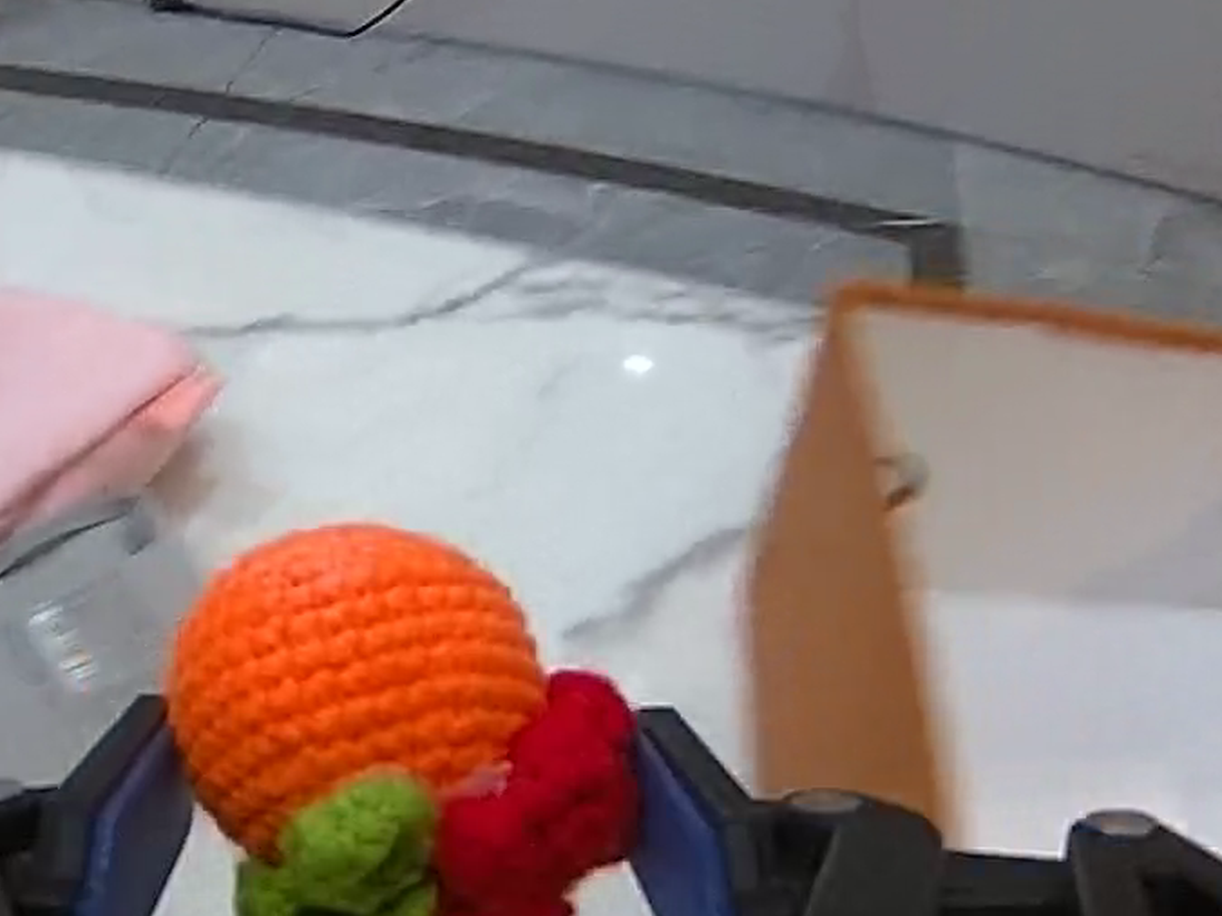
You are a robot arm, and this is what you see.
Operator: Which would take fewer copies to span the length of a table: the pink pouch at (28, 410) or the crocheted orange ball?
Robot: The pink pouch.
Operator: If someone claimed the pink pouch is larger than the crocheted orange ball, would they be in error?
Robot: No.
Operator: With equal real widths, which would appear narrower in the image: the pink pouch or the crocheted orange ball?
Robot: The pink pouch.
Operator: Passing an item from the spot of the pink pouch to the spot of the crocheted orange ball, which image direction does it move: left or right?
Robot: Right.
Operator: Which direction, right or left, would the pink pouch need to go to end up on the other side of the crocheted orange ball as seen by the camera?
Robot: Right.
